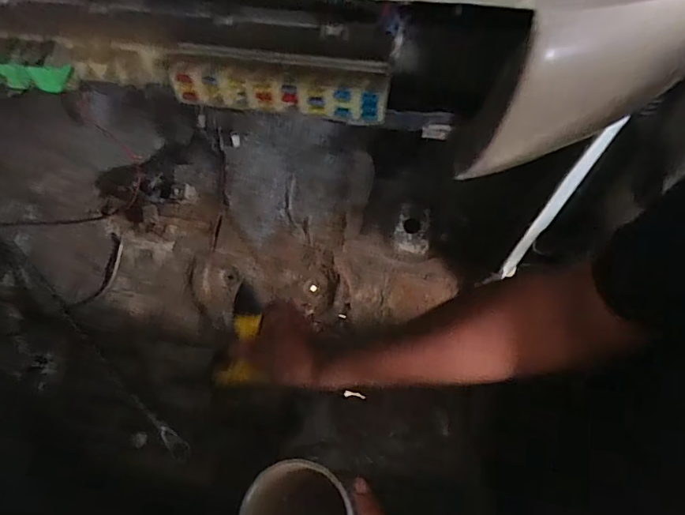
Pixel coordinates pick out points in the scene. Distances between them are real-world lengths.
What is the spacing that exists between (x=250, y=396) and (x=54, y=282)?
0.366m

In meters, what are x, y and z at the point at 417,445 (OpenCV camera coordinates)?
(0.099, 0.248, 0.612)

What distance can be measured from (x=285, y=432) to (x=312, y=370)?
162 millimetres

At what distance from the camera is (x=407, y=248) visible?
73.1 cm

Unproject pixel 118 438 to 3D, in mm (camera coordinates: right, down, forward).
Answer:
(-297, 240, 613)

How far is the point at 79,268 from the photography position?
736 mm

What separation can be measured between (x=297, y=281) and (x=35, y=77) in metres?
0.473

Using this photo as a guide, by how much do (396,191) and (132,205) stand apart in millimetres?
429

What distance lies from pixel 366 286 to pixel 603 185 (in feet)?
1.150

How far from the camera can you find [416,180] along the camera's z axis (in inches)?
27.09

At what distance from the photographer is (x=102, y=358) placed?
2.145ft

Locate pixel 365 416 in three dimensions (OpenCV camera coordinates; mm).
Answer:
(32, 220, 639)

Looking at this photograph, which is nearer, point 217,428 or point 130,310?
point 217,428

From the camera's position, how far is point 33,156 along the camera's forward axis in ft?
2.632

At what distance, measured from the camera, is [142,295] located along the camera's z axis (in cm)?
72.2

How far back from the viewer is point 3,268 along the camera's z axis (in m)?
0.723

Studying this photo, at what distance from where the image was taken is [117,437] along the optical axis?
2.017ft

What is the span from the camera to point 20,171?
793mm

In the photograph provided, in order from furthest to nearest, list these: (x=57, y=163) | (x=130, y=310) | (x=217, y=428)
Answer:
(x=57, y=163), (x=130, y=310), (x=217, y=428)

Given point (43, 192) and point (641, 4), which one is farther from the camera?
point (43, 192)

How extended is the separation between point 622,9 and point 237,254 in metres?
0.636

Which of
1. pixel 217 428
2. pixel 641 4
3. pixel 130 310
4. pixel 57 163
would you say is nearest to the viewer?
pixel 641 4

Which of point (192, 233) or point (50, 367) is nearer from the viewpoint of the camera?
point (50, 367)
